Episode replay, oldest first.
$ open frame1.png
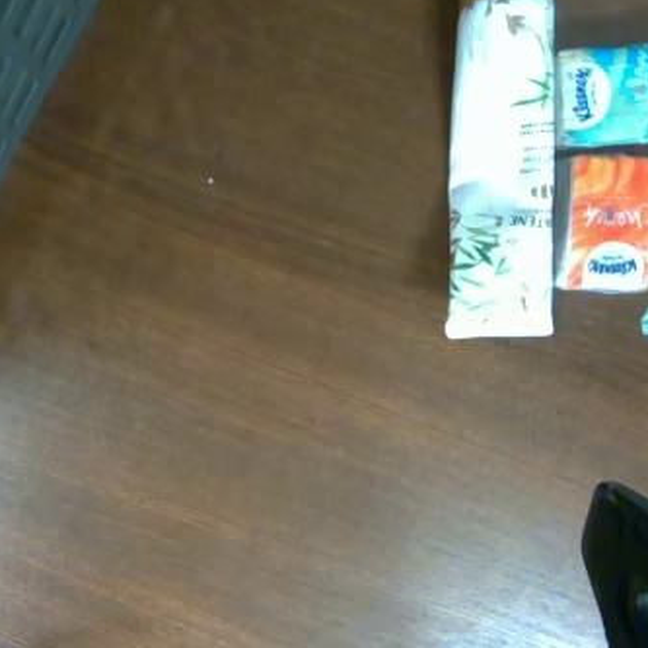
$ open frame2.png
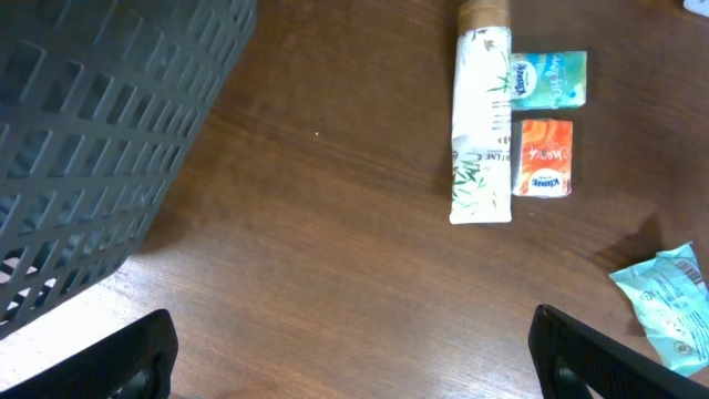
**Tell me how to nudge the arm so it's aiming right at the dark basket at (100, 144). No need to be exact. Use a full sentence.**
Pointing the fingers straight at the dark basket at (100, 144) calls for a shift of 6 inches left and 0 inches up.

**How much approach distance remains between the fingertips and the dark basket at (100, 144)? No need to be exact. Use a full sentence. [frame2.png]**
For the fingertips to be even with the dark basket at (100, 144), the arm must advance 6 inches.

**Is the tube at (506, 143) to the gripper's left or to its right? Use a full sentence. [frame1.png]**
Aligning the TCP with the tube at (506, 143) requires a shift to the right.

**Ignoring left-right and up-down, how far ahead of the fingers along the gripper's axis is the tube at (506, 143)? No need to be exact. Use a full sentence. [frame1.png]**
Along the gripper's pointing direction, the tube at (506, 143) lies ahead of the fingertips by 10 inches.

